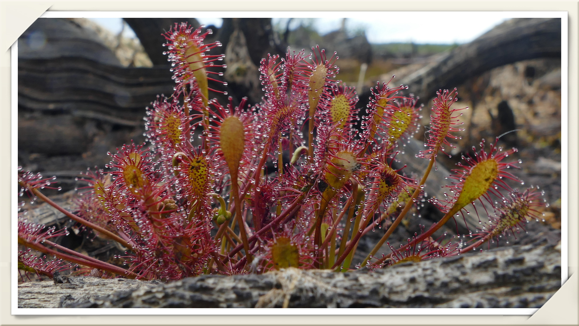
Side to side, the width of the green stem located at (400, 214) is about 0.001 m.
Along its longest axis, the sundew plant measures 0.076 m.
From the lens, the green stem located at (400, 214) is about 0.061 m away.
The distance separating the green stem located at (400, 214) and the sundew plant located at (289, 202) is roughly 0.017 m.
